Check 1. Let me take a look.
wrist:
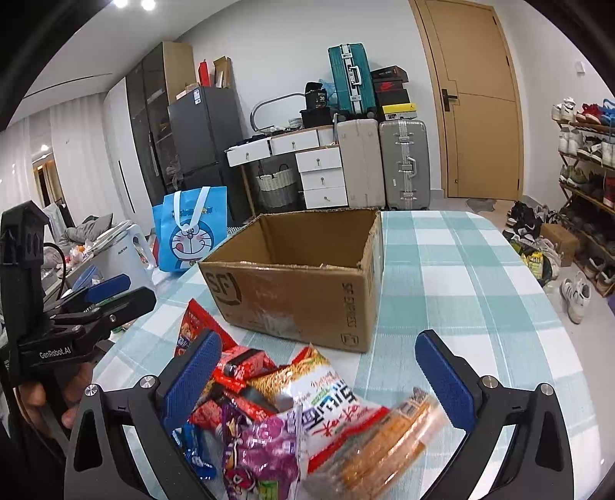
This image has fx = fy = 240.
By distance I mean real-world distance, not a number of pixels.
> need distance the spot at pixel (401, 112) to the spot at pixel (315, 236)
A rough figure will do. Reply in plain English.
Measured in 3D, the distance from the spot at pixel (401, 112) to the spot at pixel (315, 236) is 1885 mm.
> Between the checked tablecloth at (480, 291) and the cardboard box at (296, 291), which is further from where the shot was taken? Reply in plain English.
Given the cardboard box at (296, 291) and the checked tablecloth at (480, 291), the farther one from the lens is the checked tablecloth.
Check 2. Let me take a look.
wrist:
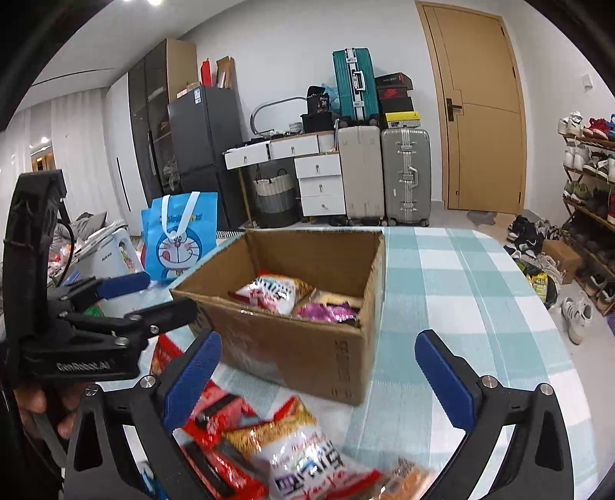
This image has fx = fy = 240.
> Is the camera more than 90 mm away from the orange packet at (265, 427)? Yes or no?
Yes
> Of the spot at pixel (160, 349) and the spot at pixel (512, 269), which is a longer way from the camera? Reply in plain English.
Checking the spot at pixel (160, 349) against the spot at pixel (512, 269), the farther from the camera turns out to be the spot at pixel (512, 269).
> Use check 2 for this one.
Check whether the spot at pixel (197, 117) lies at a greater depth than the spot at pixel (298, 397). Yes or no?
Yes
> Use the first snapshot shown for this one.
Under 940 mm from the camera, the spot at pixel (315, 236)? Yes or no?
Yes
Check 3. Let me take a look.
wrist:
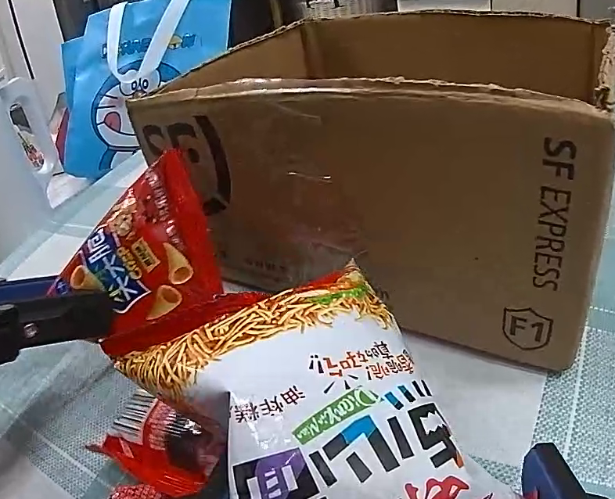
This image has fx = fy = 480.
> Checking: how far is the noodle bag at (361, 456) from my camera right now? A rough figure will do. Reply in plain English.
The range from the camera to the noodle bag at (361, 456) is 90 mm.
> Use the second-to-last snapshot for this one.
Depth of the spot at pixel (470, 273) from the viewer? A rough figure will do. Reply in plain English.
The spot at pixel (470, 273) appears at a camera distance of 362 mm.
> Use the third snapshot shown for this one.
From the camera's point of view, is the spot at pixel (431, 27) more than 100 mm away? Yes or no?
Yes
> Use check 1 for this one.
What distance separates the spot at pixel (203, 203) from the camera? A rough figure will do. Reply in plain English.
From the look of it, the spot at pixel (203, 203) is 658 mm from the camera.
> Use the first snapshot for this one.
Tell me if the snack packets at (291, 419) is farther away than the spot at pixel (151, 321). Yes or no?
No
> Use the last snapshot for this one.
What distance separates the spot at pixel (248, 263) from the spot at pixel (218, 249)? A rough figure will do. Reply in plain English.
Measured point to point, the spot at pixel (248, 263) and the spot at pixel (218, 249) are 20 mm apart.
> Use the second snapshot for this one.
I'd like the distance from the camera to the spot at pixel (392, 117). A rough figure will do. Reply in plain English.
The spot at pixel (392, 117) appears at a camera distance of 1597 mm.
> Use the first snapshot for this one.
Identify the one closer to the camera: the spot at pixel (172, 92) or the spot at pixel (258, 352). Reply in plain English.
Looking at the spot at pixel (172, 92) and the spot at pixel (258, 352), the camera sits closer to the spot at pixel (258, 352).
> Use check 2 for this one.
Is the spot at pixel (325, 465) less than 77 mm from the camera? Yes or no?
No
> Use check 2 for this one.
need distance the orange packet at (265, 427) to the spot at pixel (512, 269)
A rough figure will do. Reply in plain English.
The distance separating the orange packet at (265, 427) and the spot at pixel (512, 269) is roughly 476 mm.
